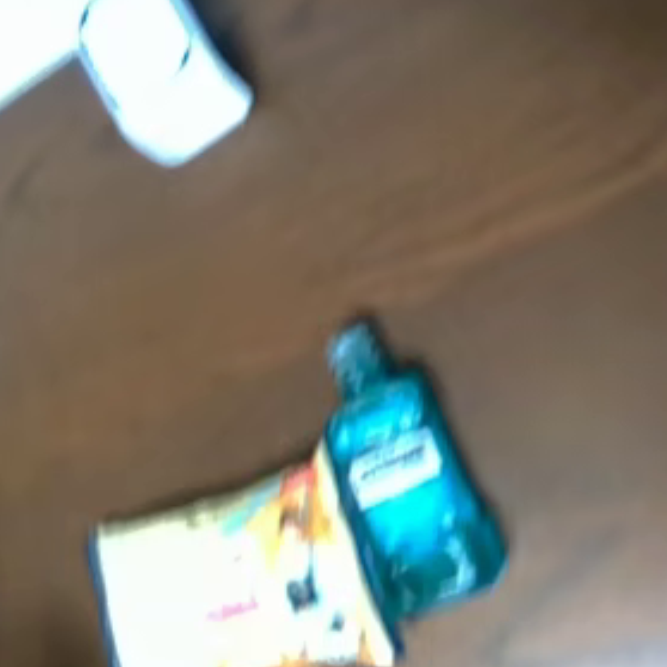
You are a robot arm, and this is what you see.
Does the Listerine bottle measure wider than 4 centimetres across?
yes
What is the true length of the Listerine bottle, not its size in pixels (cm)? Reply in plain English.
17.3 centimetres, roughly.
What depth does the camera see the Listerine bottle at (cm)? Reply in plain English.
The depth is 45.7 centimetres.
